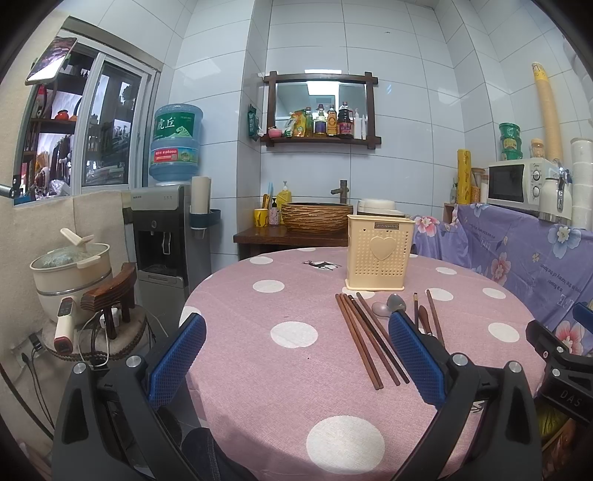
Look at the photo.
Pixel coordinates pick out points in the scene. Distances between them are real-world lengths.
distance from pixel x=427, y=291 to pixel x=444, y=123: 57.9 inches
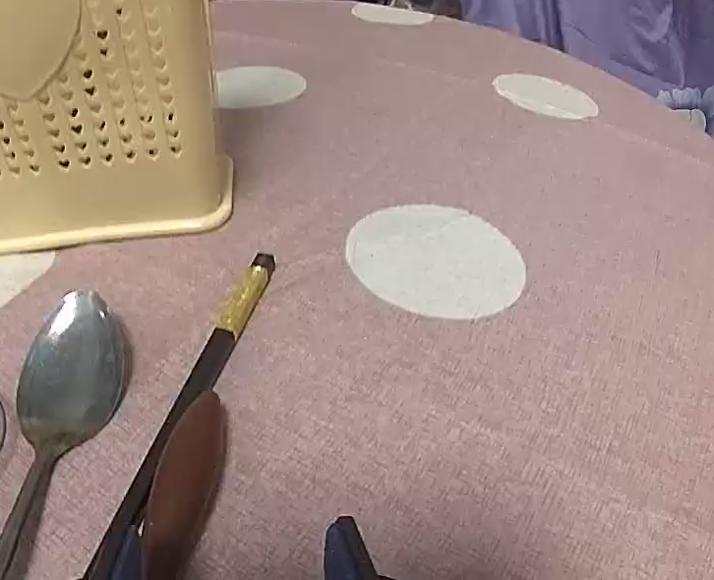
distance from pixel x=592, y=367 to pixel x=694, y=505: 2.3 inches
